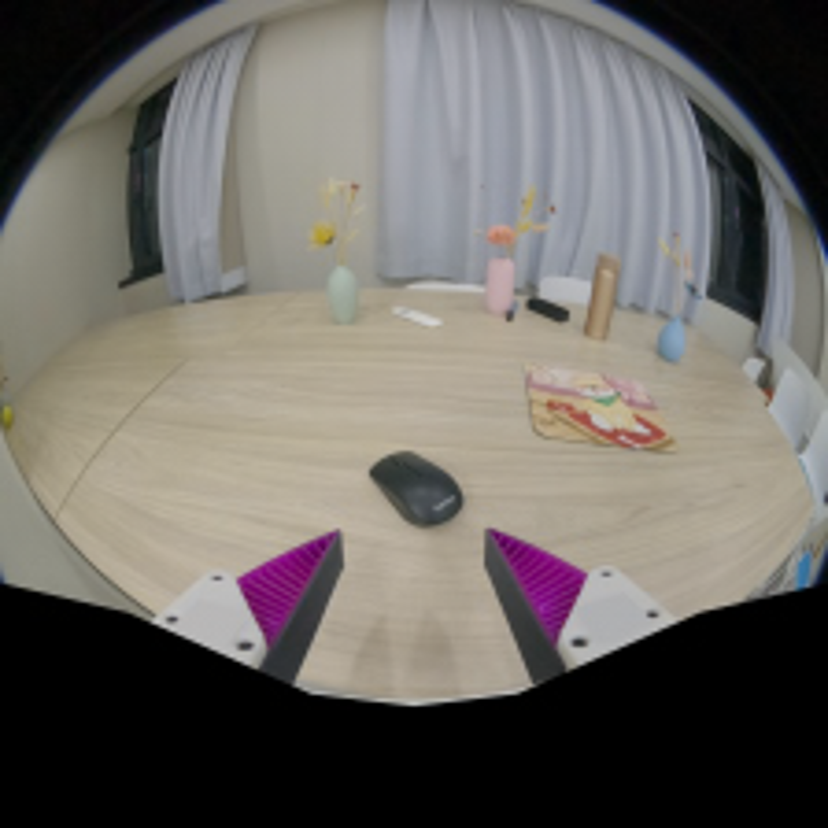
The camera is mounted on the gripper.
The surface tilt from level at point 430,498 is 17°.
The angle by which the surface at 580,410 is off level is 1°.
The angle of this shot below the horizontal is 37°.
